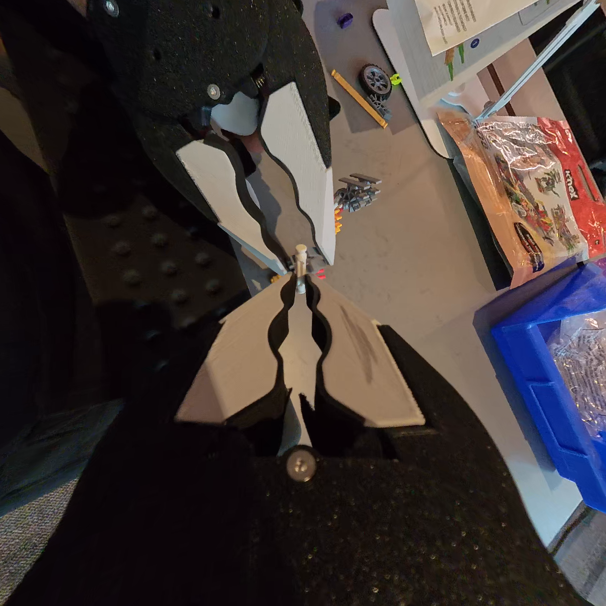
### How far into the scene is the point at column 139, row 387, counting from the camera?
Looks like 16.4 cm.

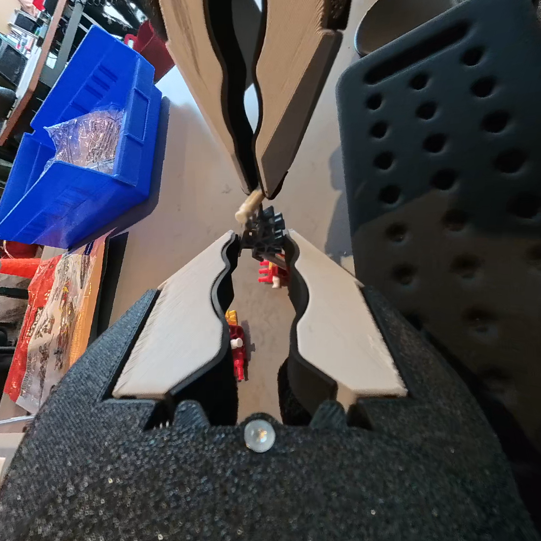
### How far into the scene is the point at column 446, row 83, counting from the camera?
Looks like 13.9 cm.

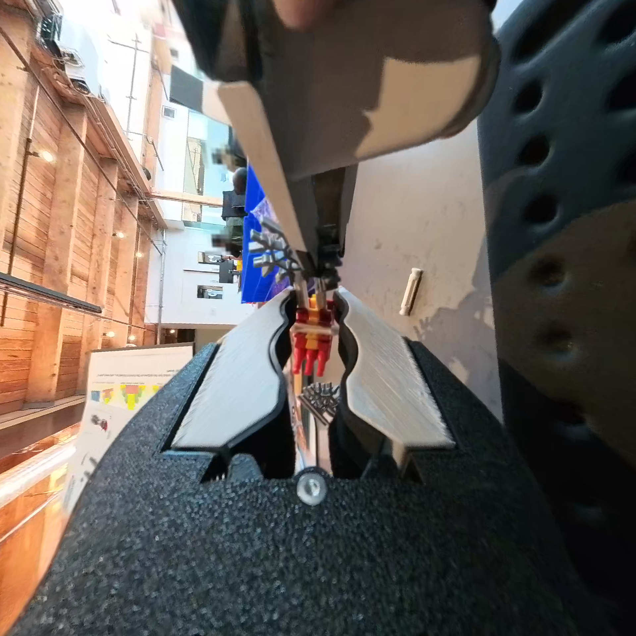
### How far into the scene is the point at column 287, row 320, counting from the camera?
Looks like 10.6 cm.

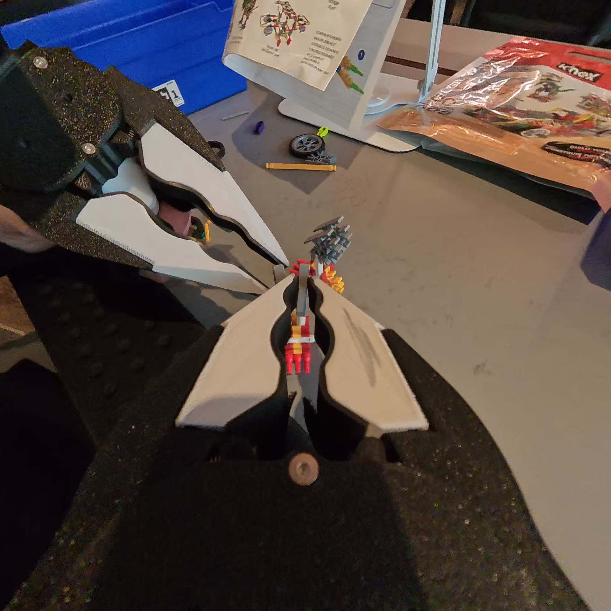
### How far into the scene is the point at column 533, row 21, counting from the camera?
Looks like 92.3 cm.

